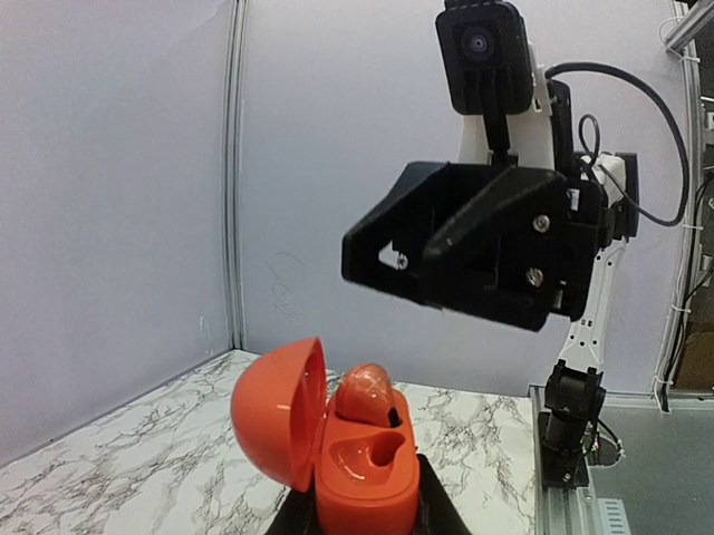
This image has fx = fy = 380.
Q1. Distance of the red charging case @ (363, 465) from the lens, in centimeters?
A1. 7.2 cm

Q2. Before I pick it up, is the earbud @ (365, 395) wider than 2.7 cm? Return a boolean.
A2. False

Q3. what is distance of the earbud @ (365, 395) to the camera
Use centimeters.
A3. 8.4 cm

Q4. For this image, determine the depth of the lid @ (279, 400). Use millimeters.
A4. 67 mm

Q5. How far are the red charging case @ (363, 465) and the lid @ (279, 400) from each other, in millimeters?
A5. 23 mm

